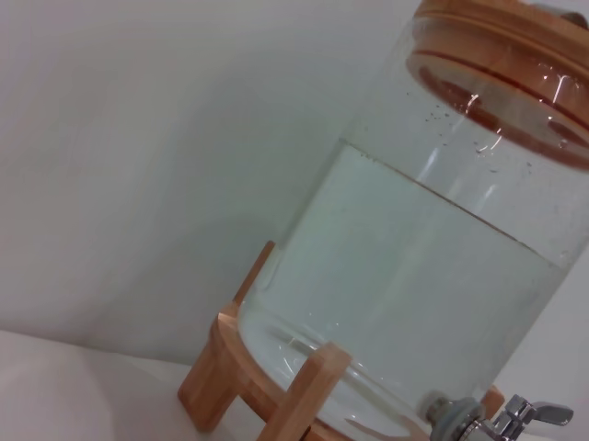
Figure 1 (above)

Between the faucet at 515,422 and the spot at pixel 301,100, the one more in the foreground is the faucet at 515,422.
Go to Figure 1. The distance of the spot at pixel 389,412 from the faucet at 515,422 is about 6.3 centimeters.
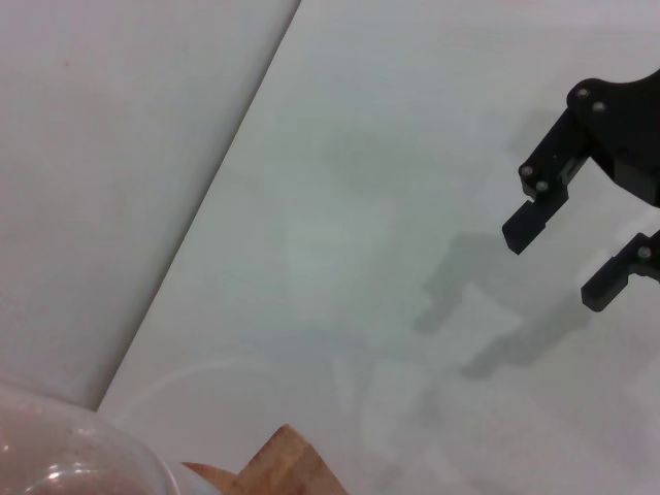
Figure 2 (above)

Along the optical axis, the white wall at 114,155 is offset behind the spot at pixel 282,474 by 16.3 centimeters.
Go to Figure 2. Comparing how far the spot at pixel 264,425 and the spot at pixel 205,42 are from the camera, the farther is the spot at pixel 205,42.
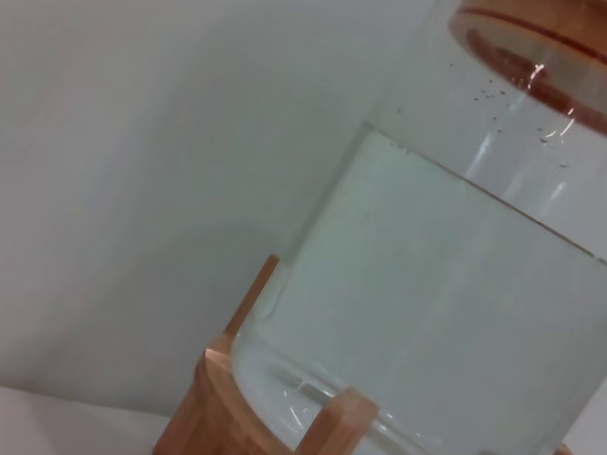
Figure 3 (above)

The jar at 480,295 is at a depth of 27.5 centimeters.
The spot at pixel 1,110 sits 35.3 centimeters from the camera.
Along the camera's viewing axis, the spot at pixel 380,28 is 42.0 centimeters out.
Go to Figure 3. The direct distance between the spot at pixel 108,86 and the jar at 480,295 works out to 21.5 centimeters.
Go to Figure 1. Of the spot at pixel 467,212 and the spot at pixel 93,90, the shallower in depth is the spot at pixel 467,212.
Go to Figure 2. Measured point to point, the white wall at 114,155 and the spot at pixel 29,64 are 7.4 centimeters apart.
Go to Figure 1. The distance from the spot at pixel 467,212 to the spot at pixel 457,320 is 5.5 centimeters.
